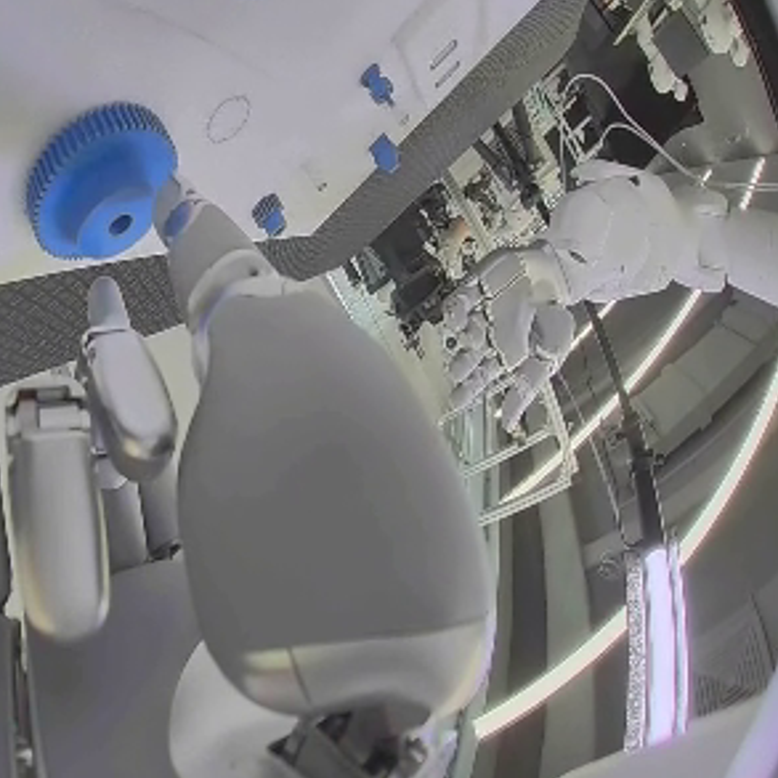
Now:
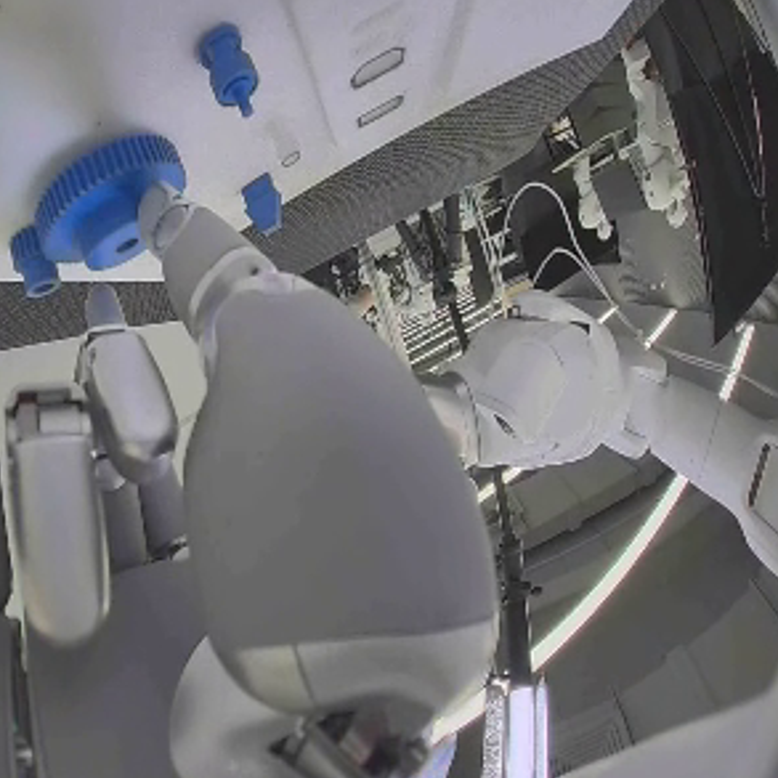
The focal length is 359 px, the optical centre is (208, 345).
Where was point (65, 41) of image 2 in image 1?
[313, 87]
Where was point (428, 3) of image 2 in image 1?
[461, 8]
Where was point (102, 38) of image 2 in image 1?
[325, 83]
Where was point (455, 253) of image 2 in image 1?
[532, 154]
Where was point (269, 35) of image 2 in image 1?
[388, 58]
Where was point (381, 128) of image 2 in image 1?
[447, 73]
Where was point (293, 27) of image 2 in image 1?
[399, 51]
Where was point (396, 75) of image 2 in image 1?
[452, 49]
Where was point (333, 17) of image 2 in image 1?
[416, 39]
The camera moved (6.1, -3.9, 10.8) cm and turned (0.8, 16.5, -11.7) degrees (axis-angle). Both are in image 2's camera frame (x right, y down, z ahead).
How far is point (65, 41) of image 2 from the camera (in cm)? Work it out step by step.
In image 1: (313, 87)
Lens distortion: too large to triangulate
Depth ≈ 7.2 cm
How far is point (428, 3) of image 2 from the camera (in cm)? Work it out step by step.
In image 1: (461, 8)
Lens distortion: too large to triangulate
Depth ≈ 9.3 cm
